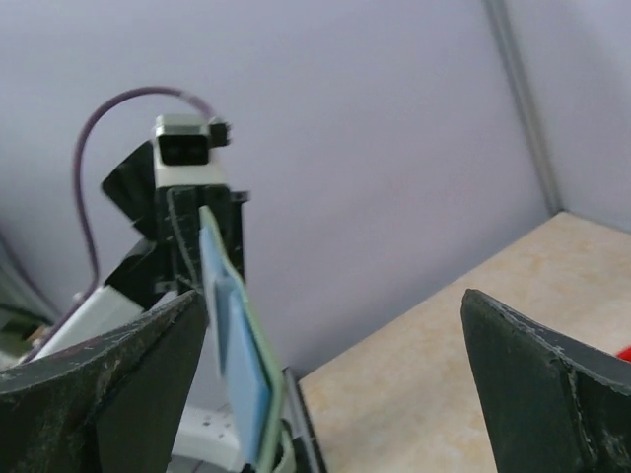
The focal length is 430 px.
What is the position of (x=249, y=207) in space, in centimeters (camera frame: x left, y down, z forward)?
(12.5, -5.6, 83.9)

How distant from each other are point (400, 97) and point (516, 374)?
0.806 metres

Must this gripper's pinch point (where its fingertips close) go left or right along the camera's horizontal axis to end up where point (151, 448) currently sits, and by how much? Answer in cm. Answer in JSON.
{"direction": "left", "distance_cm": 4.7}

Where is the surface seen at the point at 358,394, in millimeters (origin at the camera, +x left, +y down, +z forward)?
(-82, 296, 792)

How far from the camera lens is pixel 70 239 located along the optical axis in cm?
79.0

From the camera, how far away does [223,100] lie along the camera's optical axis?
77.3 centimetres

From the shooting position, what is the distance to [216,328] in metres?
0.288

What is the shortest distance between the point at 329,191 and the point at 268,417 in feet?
2.203

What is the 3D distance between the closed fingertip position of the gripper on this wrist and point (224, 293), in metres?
0.135

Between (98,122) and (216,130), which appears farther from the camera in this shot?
(98,122)

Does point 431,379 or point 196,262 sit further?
point 431,379

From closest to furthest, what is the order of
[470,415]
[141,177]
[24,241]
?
[141,177] → [470,415] → [24,241]

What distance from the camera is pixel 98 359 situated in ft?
0.286

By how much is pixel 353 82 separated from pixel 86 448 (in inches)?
31.82

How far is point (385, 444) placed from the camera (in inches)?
26.39

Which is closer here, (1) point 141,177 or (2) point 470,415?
(1) point 141,177

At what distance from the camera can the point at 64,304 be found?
821 millimetres

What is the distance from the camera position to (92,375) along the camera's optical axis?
0.082 meters

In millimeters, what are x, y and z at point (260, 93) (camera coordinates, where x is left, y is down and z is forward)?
(97, -260, 781)

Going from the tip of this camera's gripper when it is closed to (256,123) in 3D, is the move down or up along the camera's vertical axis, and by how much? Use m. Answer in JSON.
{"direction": "up", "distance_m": 0.230}

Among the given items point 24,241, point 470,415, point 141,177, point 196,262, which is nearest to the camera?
point 196,262

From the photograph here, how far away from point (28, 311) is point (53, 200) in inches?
7.94

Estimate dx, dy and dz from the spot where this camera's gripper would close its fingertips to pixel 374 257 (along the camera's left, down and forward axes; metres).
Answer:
(-0.123, 0.025, 0.776)

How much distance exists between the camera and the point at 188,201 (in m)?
0.368

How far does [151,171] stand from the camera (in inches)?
17.05

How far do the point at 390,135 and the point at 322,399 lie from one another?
0.540m

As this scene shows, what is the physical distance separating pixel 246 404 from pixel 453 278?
0.829 metres
